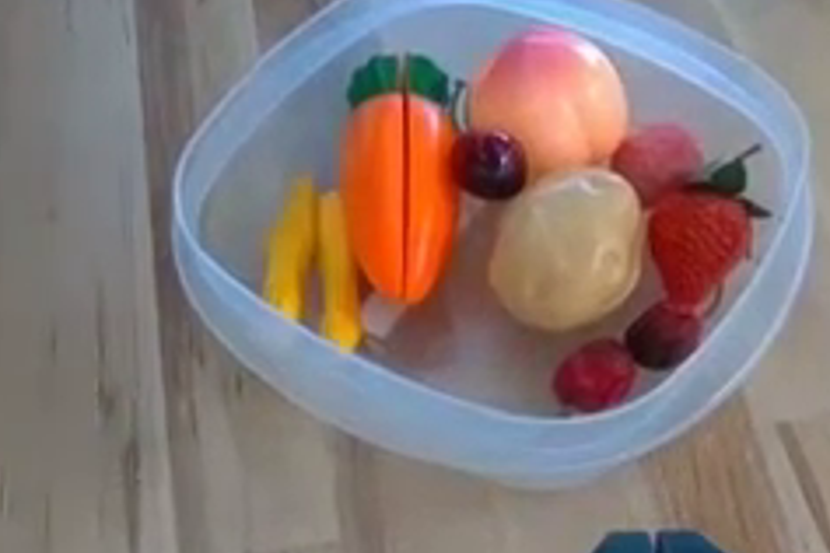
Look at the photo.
Operator: Tapping the orange carrot at (400,180) on its left side as the camera sees it: will that move the orange carrot at (400,180) away from the beige potato at (565,250)?
A: no
B: yes
Robot: A: no
Operator: If the arm was aimed at the orange carrot at (400,180) but stopped at the beige potato at (565,250), on which side of its target did it miss, left or right?
A: left
B: right
Robot: B: right
